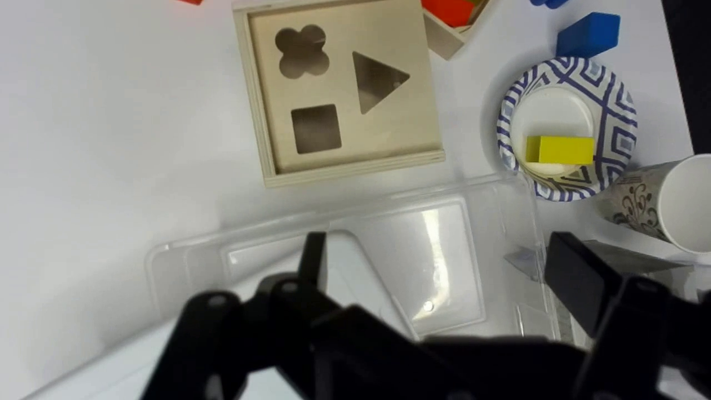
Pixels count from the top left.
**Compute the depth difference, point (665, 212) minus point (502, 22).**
-87 mm.

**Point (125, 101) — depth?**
426 mm.

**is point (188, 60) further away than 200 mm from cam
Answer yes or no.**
Yes.

